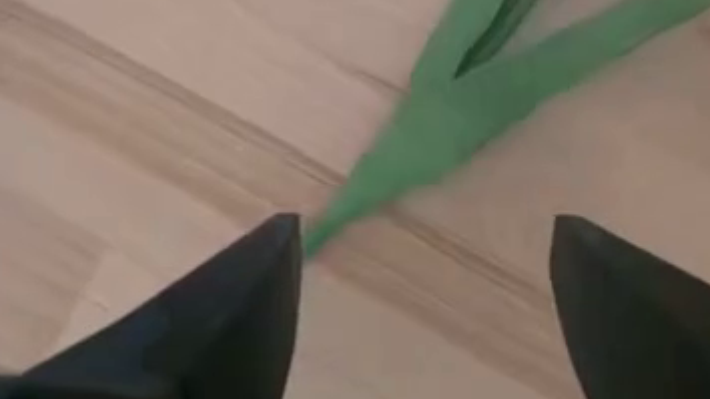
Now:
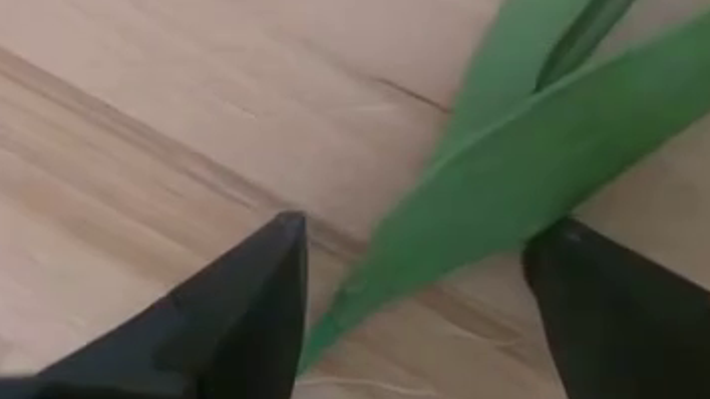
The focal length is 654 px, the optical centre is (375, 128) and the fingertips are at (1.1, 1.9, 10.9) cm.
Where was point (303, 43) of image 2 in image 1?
[307, 44]
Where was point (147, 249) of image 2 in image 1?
[200, 179]
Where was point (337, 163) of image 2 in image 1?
[327, 122]
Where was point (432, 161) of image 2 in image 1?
[390, 122]
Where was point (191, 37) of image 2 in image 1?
[241, 39]
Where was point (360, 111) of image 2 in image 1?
[345, 90]
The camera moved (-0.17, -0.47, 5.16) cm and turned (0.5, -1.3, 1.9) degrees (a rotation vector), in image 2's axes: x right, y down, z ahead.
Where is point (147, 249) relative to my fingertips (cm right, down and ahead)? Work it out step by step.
Same point in image 1: (200, 179)
Lens distortion: small
Without the rotation = (200, 179) rotated by (-0.5, 1.3, -1.9) degrees = (218, 190)
Shift in x = 218 − 147 = 71 px
Pixels from centre = 218 − 375 = -157 px
Depth = (focal length × move right − pixels from centre × move ahead) ÷ shift = (654 × (-0.17) − (-157) × 5.16) ÷ 71 = (-111.18 − (-810.12)) ÷ 71 = 698.94 ÷ 71 = 9.8 cm
Right of the camera = (x − centre x) × depth ÷ focal length = (147 − 375) × 9.8 ÷ 654 = -3.4 cm
Down from the camera = (y − centre y) × depth ÷ focal length = (249 − 128) × 9.8 ÷ 654 = 1.8 cm
Offset = (right, down, depth) − fingertips = (-3.4, 1.8, 9.8) − (1.1, 1.9, 10.9) = (-4.5, -0.1, -1.1) cm
Would closing now pinch that exact spot? maybe
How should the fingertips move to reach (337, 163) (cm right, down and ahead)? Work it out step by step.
Same point in image 1: (327, 122)
Lens distortion: small
Without the rotation = (327, 122) rotated by (-0.5, 1.3, -1.9) degrees = (342, 129)
Shift in y = 129 − 163 = -34 px
Pixels from centre = 129 − 128 = 1 px
Depth = (focal length × move down − pixels from centre × move ahead) ÷ shift = (654 × (-0.47) − 1 × 5.16) ÷ (-34) = (-307.38 − 5.16) ÷ (-34) = -312.54 ÷ (-34) = 9.2 cm
Right of the camera = (x − centre x) × depth ÷ focal length = (337 − 375) × 9.2 ÷ 654 = -0.5 cm
Down from the camera = (y − centre y) × depth ÷ focal length = (163 − 128) × 9.2 ÷ 654 = 0.5 cm
Offset = (right, down, depth) − fingertips = (-0.5, 0.5, 9.2) − (1.1, 1.9, 10.9) = (-1.6, -1.4, -1.7) cm
Would closing now pinch that exact spot? no
